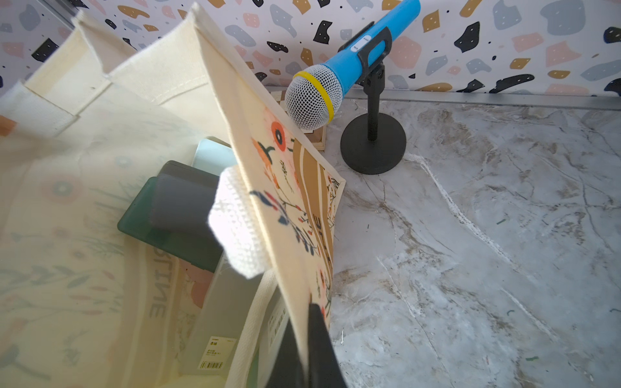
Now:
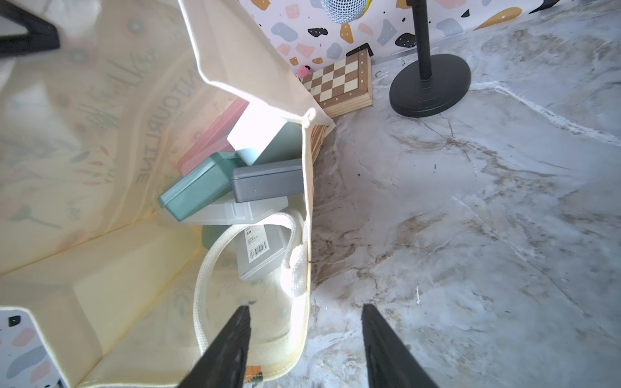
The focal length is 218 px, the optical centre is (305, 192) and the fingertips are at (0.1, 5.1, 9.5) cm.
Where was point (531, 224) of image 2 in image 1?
[422, 290]
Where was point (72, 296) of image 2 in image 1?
out of view
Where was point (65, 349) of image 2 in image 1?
out of view
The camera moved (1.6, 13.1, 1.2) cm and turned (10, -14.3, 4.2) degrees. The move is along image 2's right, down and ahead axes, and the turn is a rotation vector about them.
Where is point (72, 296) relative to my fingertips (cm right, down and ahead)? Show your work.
Match in image 1: out of view, so can't triangulate
Depth ≈ 17.6 cm
Right of the camera ≈ -18.9 cm
Down from the camera ≈ 7.9 cm
From the fingertips = (right, down, depth) - fingertips = (-18.9, 7.9, 17.6) - (0.1, 5.1, 9.5) = (-19.0, 2.8, 8.1) cm
If I closed now, would that point be between the fingertips? no
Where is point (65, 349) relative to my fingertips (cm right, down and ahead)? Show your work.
Match in image 1: out of view, so can't triangulate
Depth ≈ 15.2 cm
Right of the camera ≈ -16.8 cm
Down from the camera ≈ 10.2 cm
From the fingertips = (right, down, depth) - fingertips = (-16.8, 10.2, 15.2) - (0.1, 5.1, 9.5) = (-16.9, 5.1, 5.7) cm
If I closed now, would that point be between the fingertips? no
